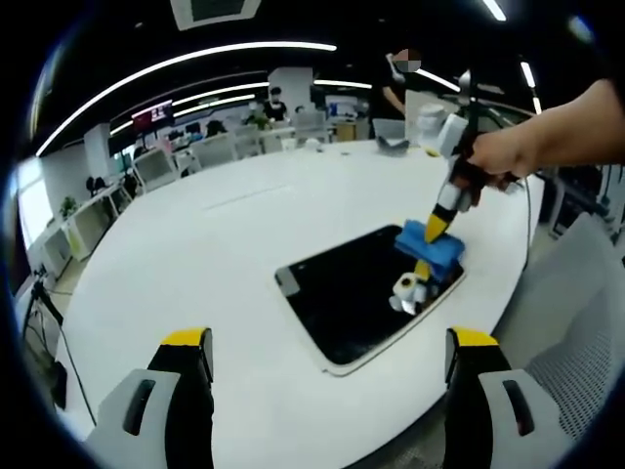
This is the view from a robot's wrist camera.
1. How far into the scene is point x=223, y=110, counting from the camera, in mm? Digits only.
3530
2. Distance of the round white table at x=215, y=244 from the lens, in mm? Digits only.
352
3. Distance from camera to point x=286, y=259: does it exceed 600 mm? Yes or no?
No
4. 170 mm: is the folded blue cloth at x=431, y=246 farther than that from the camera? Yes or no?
Yes
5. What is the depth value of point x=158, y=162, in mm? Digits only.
1460
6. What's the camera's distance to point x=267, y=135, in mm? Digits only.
2859
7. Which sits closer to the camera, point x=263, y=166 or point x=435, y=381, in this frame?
point x=435, y=381
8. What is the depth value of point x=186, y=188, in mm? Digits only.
724
